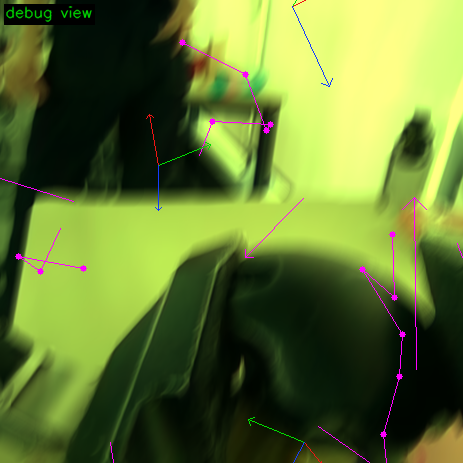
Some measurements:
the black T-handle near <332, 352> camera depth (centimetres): 7.0
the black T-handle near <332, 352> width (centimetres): 4.4
